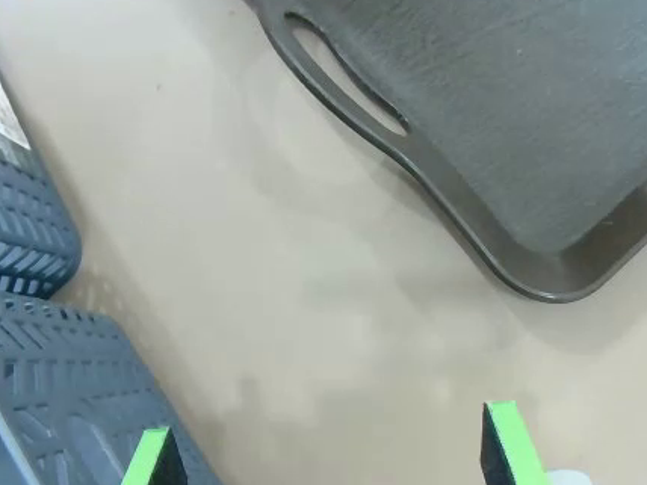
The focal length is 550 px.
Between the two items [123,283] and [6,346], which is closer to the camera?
[6,346]

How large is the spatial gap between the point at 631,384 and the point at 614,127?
12.1cm

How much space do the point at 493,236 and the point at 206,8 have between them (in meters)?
0.20

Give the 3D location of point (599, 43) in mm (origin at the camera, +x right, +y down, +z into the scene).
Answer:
(141, -102, 244)

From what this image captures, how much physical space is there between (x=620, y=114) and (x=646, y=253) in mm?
68

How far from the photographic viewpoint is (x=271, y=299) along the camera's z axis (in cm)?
25.4

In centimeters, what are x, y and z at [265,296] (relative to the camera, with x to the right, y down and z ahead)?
(-2.7, 2.5, 25.4)

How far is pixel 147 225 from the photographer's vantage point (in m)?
0.27

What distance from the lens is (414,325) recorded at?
0.24m

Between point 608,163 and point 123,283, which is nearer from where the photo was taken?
point 608,163

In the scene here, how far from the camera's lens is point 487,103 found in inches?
9.76

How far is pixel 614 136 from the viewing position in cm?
23.6

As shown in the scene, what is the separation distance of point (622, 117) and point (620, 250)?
7.3 centimetres

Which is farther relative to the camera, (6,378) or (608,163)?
(608,163)

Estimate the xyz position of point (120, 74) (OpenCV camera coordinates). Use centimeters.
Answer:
(-11.3, -9.7, 28.7)

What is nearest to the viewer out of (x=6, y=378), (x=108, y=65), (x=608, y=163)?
(x=6, y=378)

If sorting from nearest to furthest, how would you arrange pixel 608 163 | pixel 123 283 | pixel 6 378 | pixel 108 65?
pixel 6 378
pixel 608 163
pixel 123 283
pixel 108 65

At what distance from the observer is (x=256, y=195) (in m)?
0.26

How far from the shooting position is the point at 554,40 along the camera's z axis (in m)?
0.25

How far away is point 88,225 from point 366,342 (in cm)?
15.7

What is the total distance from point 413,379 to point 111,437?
13.1cm

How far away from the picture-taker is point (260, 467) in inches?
9.51

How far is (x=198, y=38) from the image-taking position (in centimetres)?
28.2
